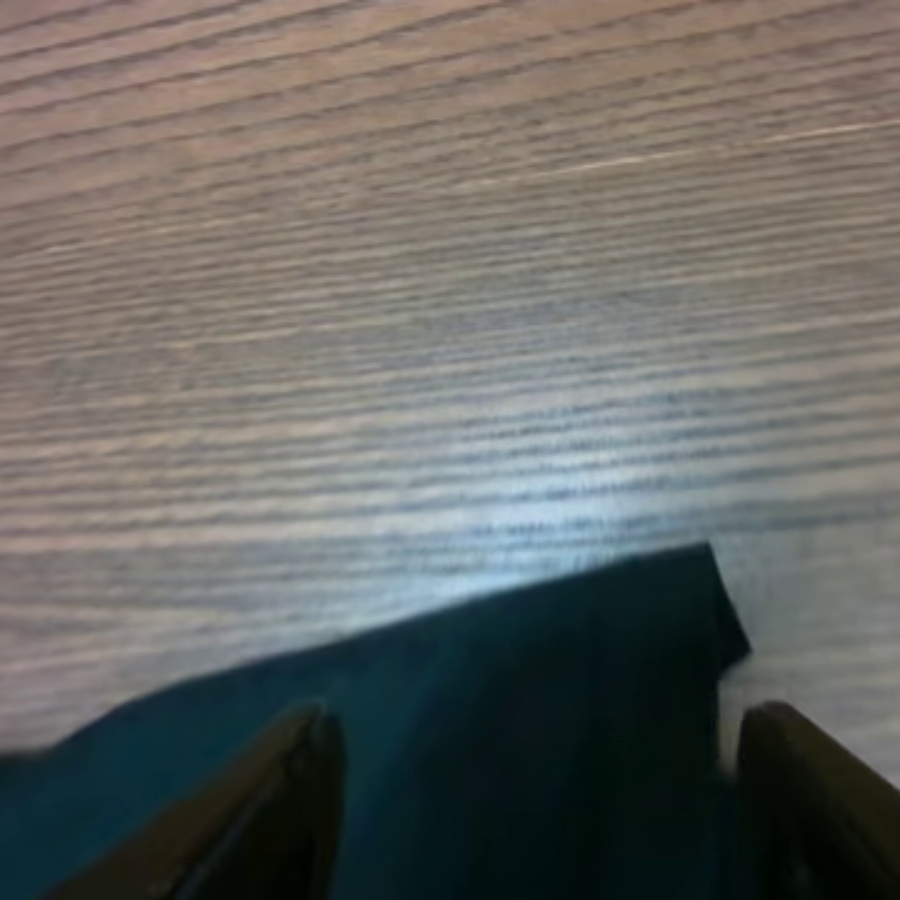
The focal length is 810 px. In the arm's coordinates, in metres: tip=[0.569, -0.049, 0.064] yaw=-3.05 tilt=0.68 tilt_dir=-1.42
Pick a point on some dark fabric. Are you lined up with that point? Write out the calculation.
Dark fabric: at (526, 703)
Spot straight below the gripper: (554, 705)
Gap right in the picture ≈ -0.006 m
Gap up in the picture ≈ 0.000 m
Picture right, in the arm's axes = (cos(yaw), sin(yaw)) = (cos(-3.05), sin(-3.05)) = (-0.996, -0.091)
Picture up, in the arm's axes = (-sin(yaw), cos(yaw)) = (0.091, -0.996)
Move = gap right × picture right + gap up × picture up = -0.006 × (-0.996, -0.091) + 0.000 × (0.091, -0.996) = (0.006, 0.001) m
Goal = tip + move = (0.569, -0.049) + (0.006, 0.001) = (0.575, -0.048) m
Length of the move = √(0.006² + 0.001²) = 0.006 m
Lined up (within 0.02 m)? 0.006 < 0.02, so yes
